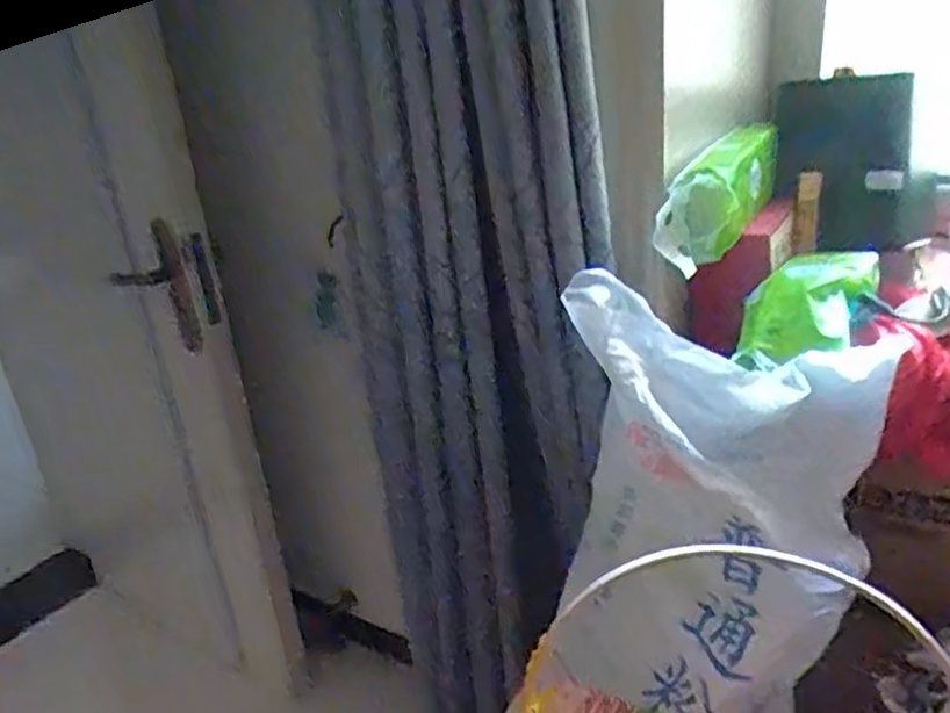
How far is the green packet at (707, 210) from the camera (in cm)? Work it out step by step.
Endpoints: (776, 128), (658, 253)
Real span ≈ 23.5 cm
Span in the image = sqrt((776 - 658)^2 + (253 - 128)^2) = 172 px
Focal length ≈ 800 px
Depth = focal length * real span / span in the image = 800 * 23.5 / 172 = 109.3 cm
